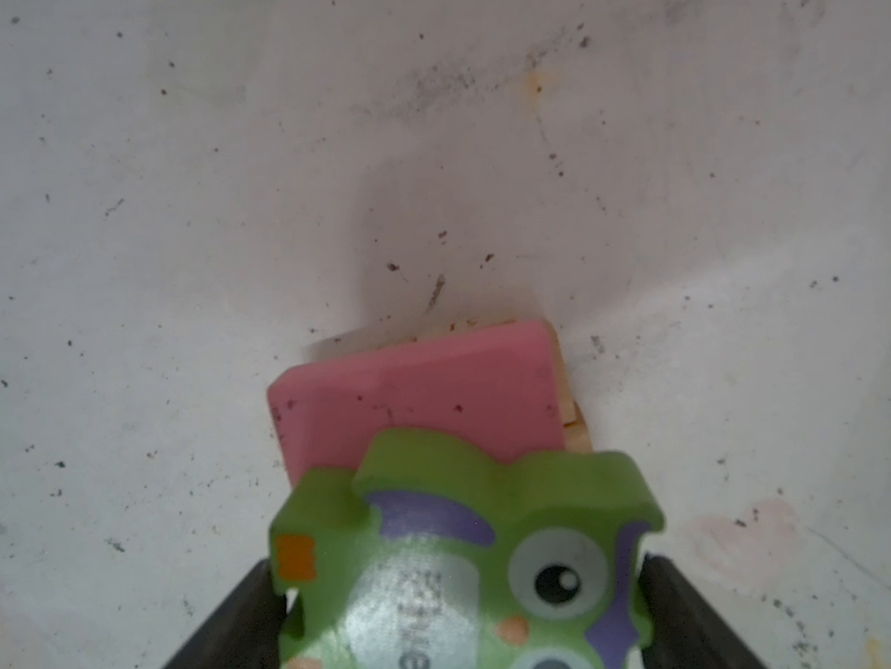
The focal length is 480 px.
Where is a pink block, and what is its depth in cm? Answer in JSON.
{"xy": [469, 385], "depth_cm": 9.9}
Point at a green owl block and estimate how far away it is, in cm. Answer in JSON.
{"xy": [459, 566], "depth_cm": 8.4}
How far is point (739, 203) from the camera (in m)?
0.132
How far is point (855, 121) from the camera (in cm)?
12.7
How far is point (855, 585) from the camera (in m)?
0.155
